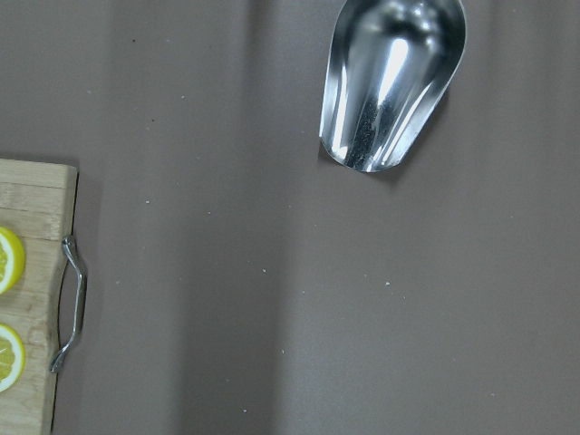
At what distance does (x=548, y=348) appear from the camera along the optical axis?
33.2 centimetres

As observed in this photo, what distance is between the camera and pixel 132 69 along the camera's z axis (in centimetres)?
36.8

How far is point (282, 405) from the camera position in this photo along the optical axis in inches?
13.76

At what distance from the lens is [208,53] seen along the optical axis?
36.2 cm

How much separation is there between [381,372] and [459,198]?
0.16 meters

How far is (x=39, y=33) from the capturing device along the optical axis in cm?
37.6

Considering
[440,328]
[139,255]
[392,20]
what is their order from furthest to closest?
[139,255]
[440,328]
[392,20]

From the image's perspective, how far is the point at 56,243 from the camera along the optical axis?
0.35m

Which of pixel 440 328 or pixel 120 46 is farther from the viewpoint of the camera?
pixel 120 46

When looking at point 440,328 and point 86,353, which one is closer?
point 440,328

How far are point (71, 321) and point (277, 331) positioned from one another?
0.18 m

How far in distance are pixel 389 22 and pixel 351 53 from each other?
0.121ft

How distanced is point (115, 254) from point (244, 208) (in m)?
0.12

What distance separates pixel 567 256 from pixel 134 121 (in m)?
0.38

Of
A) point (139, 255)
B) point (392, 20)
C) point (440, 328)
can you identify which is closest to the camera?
point (392, 20)

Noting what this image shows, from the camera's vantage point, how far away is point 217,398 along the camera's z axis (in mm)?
354

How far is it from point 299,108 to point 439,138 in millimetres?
118

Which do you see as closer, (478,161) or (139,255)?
(478,161)

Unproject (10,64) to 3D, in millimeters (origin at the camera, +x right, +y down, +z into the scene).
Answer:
(-254, -137, 378)

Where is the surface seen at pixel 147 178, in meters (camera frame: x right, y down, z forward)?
(-0.125, -0.032, 0.364)

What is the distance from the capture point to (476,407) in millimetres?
336

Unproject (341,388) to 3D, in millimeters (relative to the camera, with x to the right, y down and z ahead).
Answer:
(41, 142, 346)

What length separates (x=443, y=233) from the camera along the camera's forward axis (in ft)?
1.12
